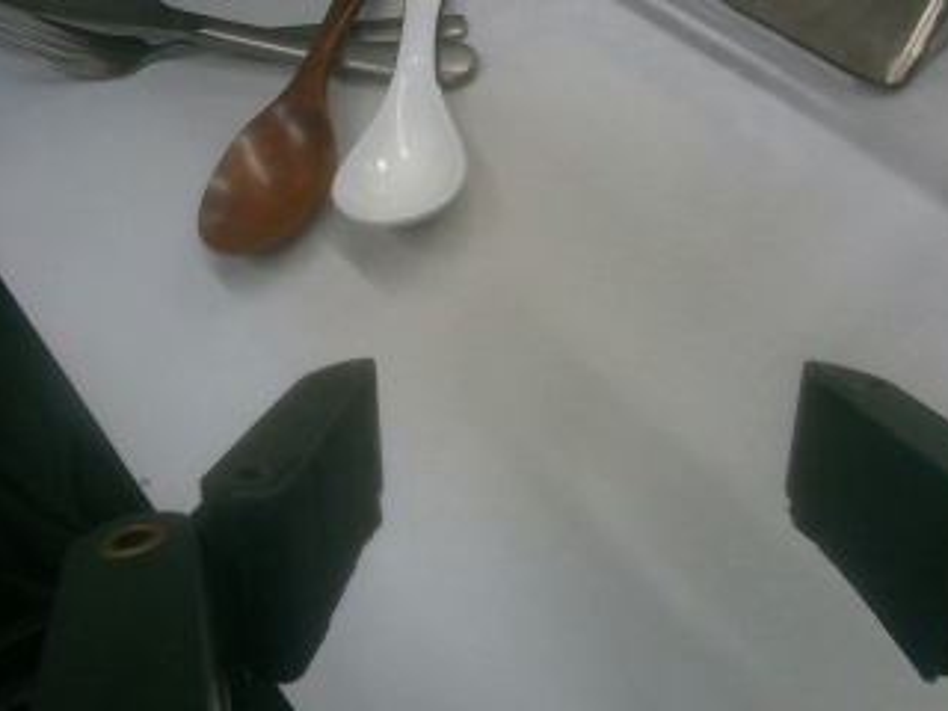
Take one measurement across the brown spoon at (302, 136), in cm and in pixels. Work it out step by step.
Actual span ≈ 3.0 cm
Opposite edges: (266, 109), (335, 160)
Span in the image = √((335 - 266)² + (160 - 109)²) = 86 px
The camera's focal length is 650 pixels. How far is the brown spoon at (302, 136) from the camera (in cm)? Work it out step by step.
Distance = focal length · actual span / span in the image = 650 · 3.0 / 86 = 22.7 cm
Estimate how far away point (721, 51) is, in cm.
23.8
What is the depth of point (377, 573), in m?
0.174
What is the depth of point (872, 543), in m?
0.081
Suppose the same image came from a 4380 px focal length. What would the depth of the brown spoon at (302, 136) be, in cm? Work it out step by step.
Distance = focal length · actual span / span in the image = 4380 · 3.0 / 86 = 152.8 cm
